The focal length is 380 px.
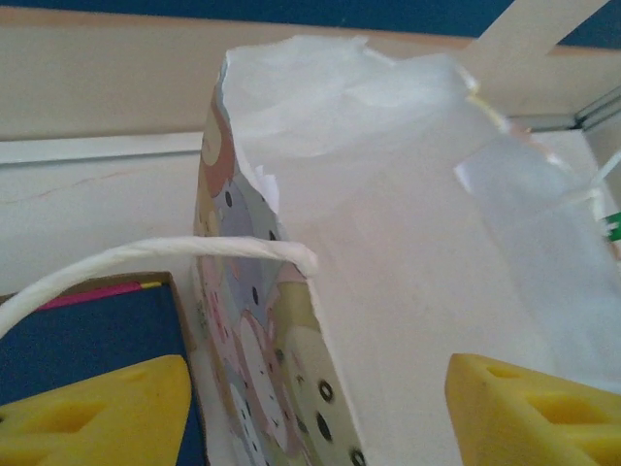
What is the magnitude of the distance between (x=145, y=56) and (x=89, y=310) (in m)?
0.20

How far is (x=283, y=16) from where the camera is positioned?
299mm

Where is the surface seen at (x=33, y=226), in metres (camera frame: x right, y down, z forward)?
(-0.231, -0.005, 0.314)

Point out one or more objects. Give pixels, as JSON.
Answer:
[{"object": "paper bag", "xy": [417, 252]}]

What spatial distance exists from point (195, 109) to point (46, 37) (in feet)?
0.46

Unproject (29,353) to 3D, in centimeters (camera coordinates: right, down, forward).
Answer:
(-20.0, 8.6, 26.9)

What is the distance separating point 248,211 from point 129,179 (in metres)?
0.28

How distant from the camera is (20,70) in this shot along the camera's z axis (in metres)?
0.28

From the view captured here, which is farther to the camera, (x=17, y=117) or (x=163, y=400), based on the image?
(x=17, y=117)

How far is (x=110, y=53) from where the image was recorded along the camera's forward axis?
0.29 m

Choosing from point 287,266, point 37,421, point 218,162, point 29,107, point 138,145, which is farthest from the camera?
point 138,145

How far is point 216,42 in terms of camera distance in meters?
0.31

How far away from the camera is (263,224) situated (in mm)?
111

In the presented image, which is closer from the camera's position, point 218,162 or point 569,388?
point 569,388

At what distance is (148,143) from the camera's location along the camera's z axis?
379 millimetres

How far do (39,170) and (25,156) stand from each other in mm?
20

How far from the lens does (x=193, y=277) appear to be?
33.7cm

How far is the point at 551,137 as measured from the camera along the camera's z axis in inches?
24.07
